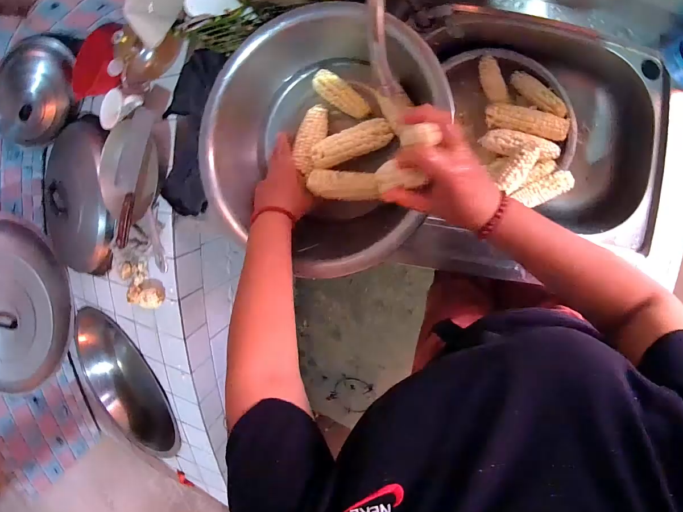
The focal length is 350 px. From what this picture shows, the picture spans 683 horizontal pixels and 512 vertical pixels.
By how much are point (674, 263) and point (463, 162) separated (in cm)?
43.5

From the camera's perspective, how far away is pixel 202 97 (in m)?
0.578

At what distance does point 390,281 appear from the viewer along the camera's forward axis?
56.02 inches

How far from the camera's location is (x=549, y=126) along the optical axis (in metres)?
0.489

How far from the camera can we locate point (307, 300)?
4.860ft

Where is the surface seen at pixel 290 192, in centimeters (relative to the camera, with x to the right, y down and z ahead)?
(-7.5, -9.1, 49.7)

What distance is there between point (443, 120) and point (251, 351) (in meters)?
0.310

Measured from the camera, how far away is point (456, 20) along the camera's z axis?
1.407 feet

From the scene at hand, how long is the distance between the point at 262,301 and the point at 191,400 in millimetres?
631

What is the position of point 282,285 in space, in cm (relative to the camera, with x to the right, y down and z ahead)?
(-7.1, 3.4, 41.8)

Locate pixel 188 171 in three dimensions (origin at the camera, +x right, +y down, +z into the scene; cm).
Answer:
(-32.0, -16.6, 65.5)

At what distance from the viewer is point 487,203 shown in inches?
13.20

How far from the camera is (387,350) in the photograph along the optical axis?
144.0cm

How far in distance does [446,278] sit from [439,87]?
65.9 cm

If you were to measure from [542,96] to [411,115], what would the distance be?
0.350 metres

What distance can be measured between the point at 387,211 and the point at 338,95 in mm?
242

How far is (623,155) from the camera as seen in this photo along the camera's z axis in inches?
18.98

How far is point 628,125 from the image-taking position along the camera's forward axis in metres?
0.460
